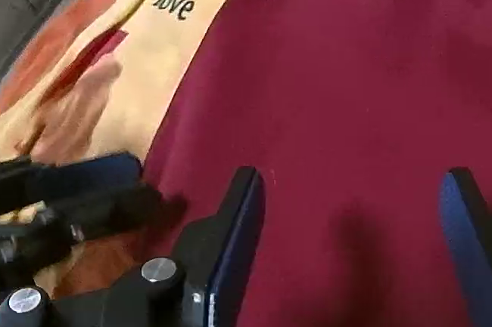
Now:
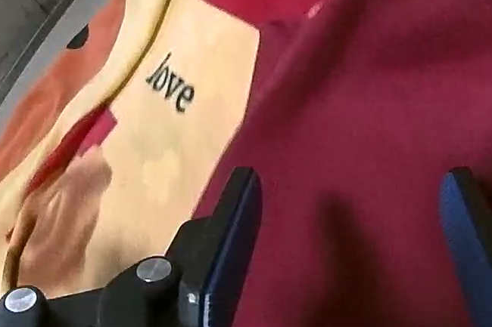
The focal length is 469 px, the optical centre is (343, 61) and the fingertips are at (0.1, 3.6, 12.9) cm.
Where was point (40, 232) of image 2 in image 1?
[52, 127]
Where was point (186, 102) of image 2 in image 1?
[187, 12]
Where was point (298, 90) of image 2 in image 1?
out of view
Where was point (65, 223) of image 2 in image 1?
[77, 114]
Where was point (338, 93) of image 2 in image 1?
out of view
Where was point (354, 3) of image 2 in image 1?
out of view
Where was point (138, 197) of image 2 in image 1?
[141, 80]
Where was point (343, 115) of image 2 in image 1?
out of view
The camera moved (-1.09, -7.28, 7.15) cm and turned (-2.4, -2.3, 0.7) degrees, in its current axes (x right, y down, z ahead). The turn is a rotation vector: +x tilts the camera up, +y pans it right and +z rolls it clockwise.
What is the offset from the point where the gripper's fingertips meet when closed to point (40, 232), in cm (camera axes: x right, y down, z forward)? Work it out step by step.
Match in image 1: (52, 127)
Lens distortion: too large to triangulate
Depth: about 24.9 cm
Right of the camera: about -20.2 cm
Down from the camera: about 11.4 cm
Offset = (right, down, depth) - fingertips = (-20.2, 11.4, 24.9) - (0.1, 3.6, 12.9) = (-20.3, 7.8, 12.0) cm
Between the fingers? no
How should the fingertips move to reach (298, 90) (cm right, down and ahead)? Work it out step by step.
Match in image 1: out of view, so can't triangulate
Depth: about 18.0 cm
Right of the camera = (x - centre x) * depth / focal length = (298 - 343) * 18.0 / 469 = -1.7 cm
Down from the camera = (y - centre y) * depth / focal length = (90 - 61) * 18.0 / 469 = 1.1 cm
Offset = (right, down, depth) - fingertips = (-1.7, 1.1, 18.0) - (0.1, 3.6, 12.9) = (-1.8, -2.5, 5.1) cm
Between the fingers? no
